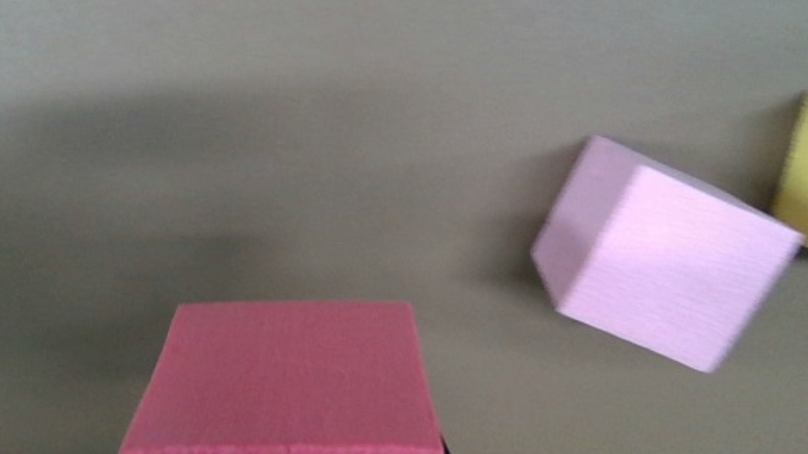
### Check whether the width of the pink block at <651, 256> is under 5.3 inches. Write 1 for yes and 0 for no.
1

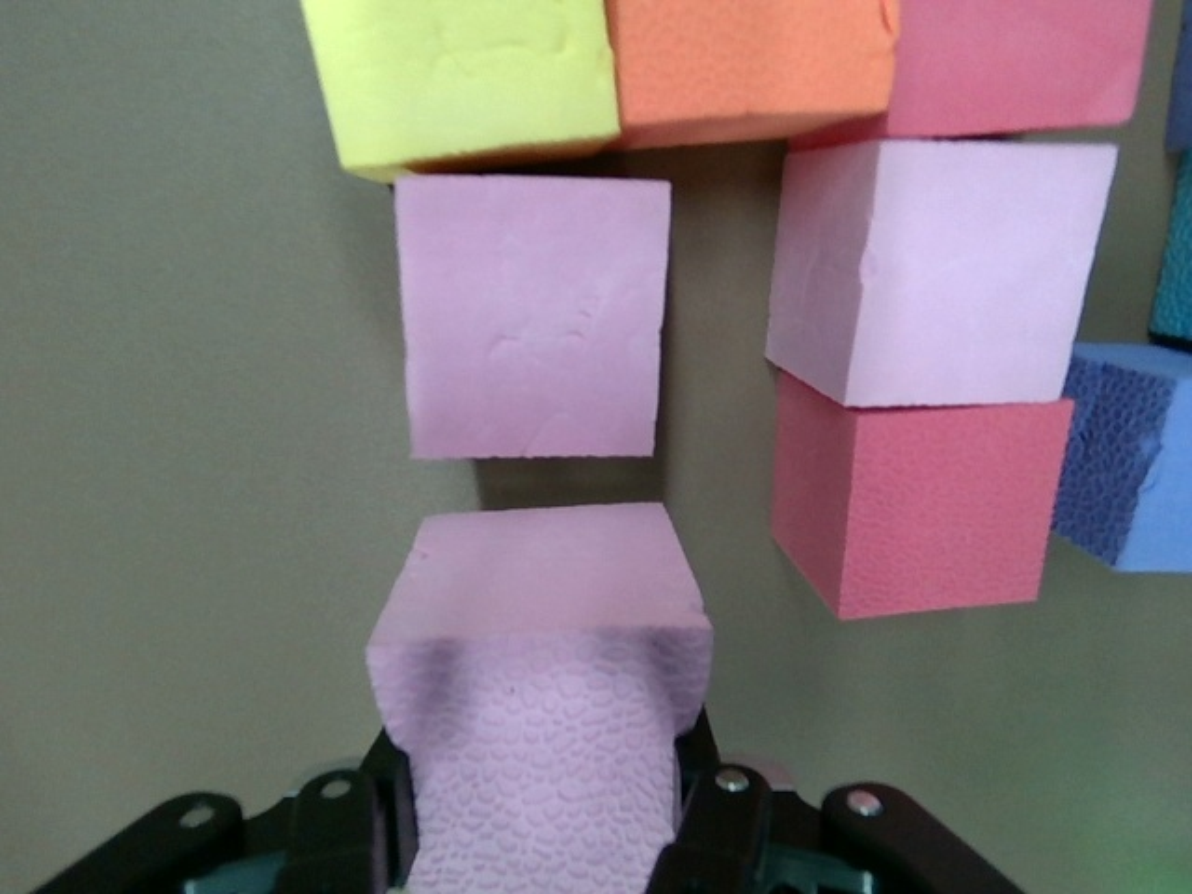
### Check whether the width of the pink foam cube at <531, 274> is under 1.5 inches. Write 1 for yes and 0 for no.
0

